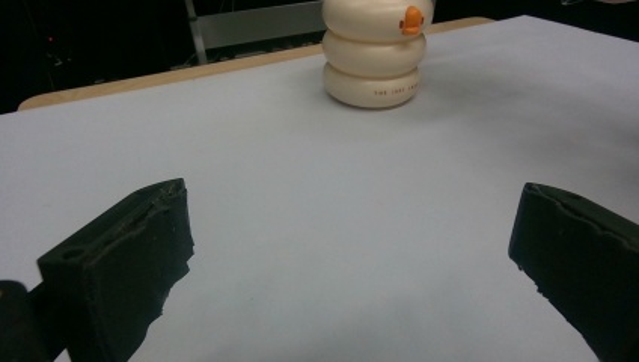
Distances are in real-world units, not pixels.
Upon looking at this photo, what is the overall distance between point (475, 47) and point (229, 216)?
1.437 feet

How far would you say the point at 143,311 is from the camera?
68 millimetres

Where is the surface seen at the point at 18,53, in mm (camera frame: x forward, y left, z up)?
(1038, 958, 408)

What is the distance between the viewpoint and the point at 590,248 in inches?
2.64

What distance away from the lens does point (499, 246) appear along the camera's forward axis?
0.650 feet

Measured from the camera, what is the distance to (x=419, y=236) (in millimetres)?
206

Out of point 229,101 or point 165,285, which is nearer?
point 165,285

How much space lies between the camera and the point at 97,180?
0.252m

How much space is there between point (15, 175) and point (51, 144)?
0.145ft

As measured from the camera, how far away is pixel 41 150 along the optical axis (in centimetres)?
28.4

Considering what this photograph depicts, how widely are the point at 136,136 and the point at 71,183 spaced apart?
0.069 metres

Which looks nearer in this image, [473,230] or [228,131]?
[473,230]

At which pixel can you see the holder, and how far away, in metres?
[376, 68], 0.300 metres

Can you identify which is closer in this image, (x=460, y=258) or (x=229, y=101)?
(x=460, y=258)

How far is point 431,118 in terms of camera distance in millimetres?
318

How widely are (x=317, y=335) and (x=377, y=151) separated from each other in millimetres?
162

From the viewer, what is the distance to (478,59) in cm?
43.3

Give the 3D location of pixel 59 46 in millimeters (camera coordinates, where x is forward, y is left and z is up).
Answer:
(1503, 1204, 627)
